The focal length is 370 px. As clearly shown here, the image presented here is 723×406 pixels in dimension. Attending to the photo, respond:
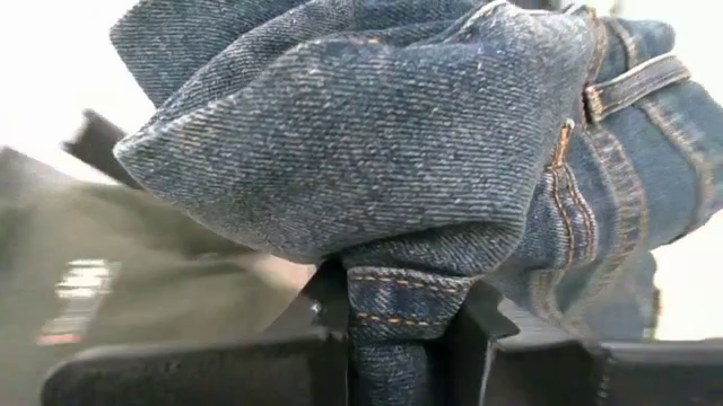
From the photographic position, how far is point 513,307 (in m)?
0.071

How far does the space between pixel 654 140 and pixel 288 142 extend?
0.483 ft

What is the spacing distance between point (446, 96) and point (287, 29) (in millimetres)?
39

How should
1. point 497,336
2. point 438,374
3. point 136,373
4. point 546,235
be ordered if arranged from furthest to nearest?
point 546,235
point 438,374
point 497,336
point 136,373

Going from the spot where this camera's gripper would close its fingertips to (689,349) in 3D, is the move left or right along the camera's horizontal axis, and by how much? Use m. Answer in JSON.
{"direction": "right", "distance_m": 0.022}

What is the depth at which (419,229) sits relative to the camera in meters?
0.075

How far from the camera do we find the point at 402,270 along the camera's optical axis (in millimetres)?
76

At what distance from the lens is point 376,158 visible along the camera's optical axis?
0.228 ft

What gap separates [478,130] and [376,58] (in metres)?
0.024

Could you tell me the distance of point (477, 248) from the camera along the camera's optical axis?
7.6cm

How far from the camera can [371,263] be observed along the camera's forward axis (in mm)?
78

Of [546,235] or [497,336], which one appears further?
[546,235]

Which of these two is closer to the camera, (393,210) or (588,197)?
(393,210)

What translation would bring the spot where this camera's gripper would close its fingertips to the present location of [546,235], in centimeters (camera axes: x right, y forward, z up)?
(4.7, 0.9, 0.9)

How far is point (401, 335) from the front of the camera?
0.075 metres

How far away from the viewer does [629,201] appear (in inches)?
5.31

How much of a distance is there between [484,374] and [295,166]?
1.96 inches

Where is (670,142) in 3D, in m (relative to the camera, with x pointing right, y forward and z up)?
(0.120, 0.144, 0.025)

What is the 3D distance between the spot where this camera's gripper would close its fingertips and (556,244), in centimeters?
5.3

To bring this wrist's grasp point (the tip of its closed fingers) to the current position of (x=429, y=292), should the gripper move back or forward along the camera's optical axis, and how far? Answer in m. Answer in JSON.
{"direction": "back", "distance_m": 0.034}

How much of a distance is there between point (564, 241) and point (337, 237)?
0.271 feet

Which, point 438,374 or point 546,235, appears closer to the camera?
point 438,374

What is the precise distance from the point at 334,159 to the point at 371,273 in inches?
0.99

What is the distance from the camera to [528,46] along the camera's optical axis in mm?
72

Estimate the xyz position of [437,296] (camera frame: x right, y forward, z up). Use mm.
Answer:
(14, 75, -19)

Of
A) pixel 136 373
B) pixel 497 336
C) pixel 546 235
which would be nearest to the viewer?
pixel 136 373

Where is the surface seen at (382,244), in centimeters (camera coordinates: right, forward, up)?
(0.3, 7.8, -0.8)
